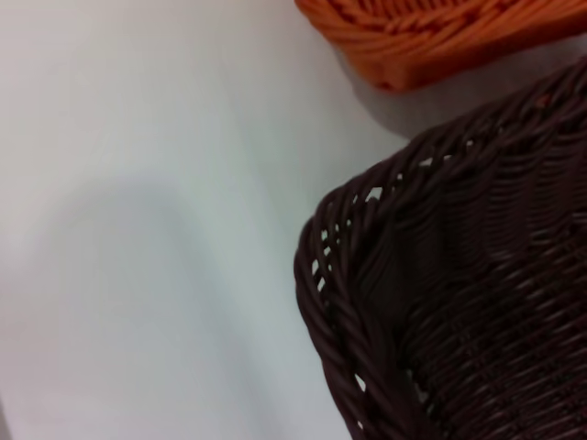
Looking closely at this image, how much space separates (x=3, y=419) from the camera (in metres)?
0.25

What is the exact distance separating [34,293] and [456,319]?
19.2 cm

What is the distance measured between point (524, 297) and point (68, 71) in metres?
0.24

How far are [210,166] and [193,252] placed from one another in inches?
1.72

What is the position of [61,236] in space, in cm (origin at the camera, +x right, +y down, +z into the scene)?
(-11.3, 0.7, 26.6)

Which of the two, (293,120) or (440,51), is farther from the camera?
(293,120)

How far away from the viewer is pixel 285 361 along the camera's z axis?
253 mm

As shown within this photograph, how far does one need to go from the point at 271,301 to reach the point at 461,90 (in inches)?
5.61

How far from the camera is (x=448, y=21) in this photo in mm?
187

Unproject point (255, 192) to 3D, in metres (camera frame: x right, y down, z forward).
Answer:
(-0.022, -0.014, 0.270)

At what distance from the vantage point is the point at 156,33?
28.9 cm

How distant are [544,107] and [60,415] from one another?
0.761 feet

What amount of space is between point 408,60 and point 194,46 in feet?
0.46

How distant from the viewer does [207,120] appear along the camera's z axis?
0.28 metres

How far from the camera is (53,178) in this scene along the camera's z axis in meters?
0.27

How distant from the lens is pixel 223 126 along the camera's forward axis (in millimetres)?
278

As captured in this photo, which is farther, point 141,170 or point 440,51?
point 141,170

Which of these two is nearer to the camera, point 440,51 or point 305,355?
point 440,51

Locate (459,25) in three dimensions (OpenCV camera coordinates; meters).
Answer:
(0.053, -0.065, 0.187)

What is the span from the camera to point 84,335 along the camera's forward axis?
25.5 cm

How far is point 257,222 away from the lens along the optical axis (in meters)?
0.27
